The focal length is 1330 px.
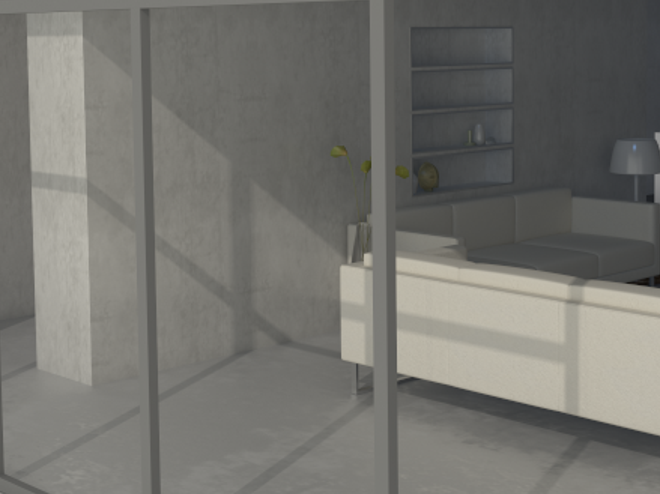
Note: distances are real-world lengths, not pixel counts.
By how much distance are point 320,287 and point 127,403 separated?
5.25 feet

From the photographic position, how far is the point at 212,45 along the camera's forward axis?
6.63 metres

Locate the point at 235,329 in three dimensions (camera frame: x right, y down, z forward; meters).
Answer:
(-0.49, 0.42, 6.93)

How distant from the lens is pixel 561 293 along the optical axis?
526 centimetres

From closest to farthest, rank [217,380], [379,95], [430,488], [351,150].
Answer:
[379,95] < [430,488] < [217,380] < [351,150]

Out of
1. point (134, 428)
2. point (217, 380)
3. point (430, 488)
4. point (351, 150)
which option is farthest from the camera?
point (351, 150)

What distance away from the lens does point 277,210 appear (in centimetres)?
704

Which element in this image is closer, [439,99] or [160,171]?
[160,171]

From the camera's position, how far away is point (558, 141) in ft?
28.4

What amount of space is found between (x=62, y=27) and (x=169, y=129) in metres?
0.71

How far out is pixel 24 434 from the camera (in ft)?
18.4

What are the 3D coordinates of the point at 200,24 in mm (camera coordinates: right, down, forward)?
(-642, -1103, 6557)

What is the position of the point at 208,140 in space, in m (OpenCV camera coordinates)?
(-0.61, -0.54, 6.67)

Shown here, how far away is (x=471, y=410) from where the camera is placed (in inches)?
230

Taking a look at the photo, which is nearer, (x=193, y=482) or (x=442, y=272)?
(x=193, y=482)

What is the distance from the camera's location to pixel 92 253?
6273mm

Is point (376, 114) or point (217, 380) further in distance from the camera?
point (217, 380)

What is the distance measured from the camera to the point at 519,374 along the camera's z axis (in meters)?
5.38

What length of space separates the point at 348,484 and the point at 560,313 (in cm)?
106

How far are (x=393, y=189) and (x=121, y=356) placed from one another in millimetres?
3391

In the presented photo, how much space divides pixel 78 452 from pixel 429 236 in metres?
2.34

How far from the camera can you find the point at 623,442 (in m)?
5.38

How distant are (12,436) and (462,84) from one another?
387 cm
